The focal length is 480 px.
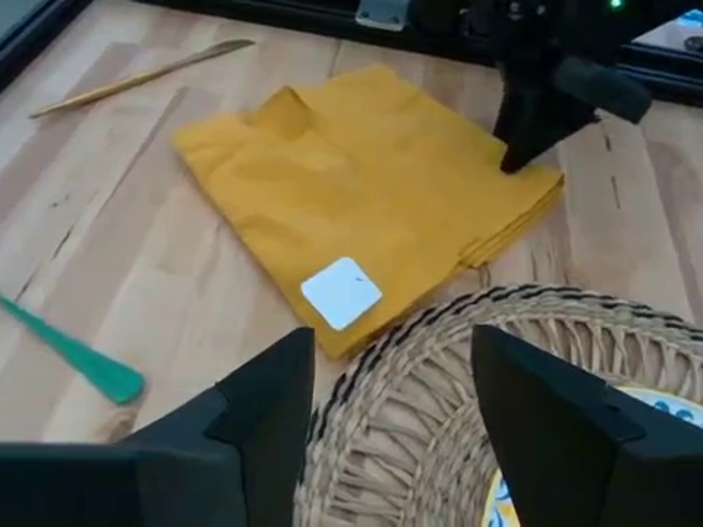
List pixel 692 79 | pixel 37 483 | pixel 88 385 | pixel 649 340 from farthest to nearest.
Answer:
pixel 692 79, pixel 649 340, pixel 88 385, pixel 37 483

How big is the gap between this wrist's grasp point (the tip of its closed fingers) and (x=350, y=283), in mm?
207

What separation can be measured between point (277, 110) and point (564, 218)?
0.256m

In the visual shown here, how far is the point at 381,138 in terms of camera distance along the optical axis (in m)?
0.412

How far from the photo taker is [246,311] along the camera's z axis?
1.024ft

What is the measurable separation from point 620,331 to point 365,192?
0.208m

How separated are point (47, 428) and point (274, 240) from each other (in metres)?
0.175

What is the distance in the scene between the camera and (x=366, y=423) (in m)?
0.273

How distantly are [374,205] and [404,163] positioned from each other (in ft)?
0.185

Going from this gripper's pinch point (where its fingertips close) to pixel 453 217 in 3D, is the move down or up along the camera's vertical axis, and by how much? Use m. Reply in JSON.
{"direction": "up", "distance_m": 0.055}

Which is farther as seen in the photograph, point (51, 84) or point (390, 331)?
point (51, 84)

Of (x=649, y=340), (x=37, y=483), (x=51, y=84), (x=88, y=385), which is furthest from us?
(x=51, y=84)

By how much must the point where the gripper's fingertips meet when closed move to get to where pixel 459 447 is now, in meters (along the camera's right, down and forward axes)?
(0.051, 0.086, 0.162)

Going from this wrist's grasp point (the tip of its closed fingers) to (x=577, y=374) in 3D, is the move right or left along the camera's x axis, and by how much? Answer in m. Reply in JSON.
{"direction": "right", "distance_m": 0.027}

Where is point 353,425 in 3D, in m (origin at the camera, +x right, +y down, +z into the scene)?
(0.001, 0.093, 0.272)

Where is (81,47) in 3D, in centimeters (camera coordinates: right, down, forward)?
(-26.0, -20.8, 45.6)

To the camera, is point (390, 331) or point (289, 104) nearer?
point (390, 331)

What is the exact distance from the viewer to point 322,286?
31.2 cm

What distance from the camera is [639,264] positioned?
1.200ft

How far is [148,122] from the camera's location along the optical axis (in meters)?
0.407

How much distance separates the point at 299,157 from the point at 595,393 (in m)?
0.340

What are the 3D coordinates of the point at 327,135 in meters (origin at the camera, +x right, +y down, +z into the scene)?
(-0.020, -0.109, 0.404)

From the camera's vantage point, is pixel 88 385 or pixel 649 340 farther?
pixel 649 340

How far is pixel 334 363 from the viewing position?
29.6 cm

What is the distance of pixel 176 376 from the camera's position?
282mm

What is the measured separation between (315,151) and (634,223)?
0.271 meters

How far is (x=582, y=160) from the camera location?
43.0 cm
